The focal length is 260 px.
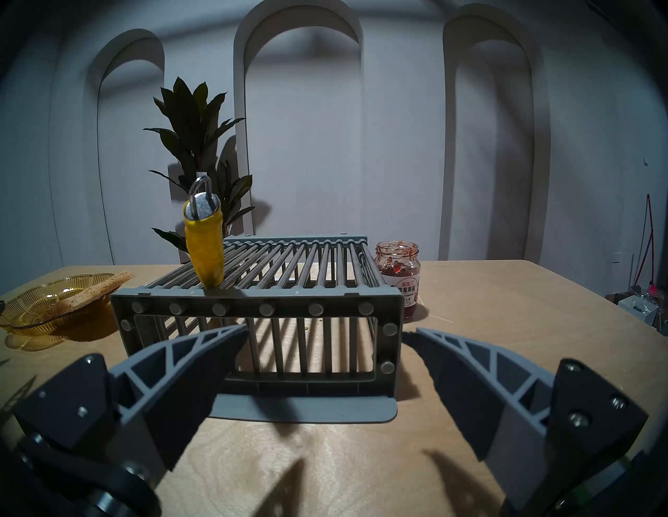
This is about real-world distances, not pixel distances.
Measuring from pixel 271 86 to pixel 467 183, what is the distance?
149.7cm

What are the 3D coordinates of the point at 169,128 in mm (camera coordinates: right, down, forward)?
(-1133, -916, 1614)

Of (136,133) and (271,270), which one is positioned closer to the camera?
(271,270)

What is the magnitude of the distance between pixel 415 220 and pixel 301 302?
5.094ft

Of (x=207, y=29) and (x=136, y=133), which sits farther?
(x=136, y=133)

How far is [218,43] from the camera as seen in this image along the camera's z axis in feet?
4.378

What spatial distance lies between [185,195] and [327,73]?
1.227 meters

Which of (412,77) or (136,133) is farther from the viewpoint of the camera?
(136,133)

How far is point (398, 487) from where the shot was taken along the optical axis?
4.75 inches

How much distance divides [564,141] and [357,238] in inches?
80.44

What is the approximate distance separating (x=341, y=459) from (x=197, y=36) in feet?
6.944

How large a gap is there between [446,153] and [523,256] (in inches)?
39.56

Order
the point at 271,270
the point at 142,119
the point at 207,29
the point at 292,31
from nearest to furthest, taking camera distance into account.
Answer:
the point at 271,270, the point at 207,29, the point at 292,31, the point at 142,119

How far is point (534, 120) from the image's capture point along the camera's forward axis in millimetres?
1536

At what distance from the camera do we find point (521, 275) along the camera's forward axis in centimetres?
43.6

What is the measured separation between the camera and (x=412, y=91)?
1.395 meters

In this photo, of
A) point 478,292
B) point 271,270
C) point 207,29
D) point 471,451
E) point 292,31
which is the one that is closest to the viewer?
point 471,451

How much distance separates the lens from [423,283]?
415 millimetres

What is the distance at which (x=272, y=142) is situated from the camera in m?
1.674

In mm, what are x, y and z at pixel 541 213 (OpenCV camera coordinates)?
(1473, -315, 1587)

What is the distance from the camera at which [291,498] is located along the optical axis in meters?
0.117

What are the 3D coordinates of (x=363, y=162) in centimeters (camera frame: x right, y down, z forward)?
(19.9, -58.9, 152.4)

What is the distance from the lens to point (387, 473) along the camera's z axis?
13.0cm
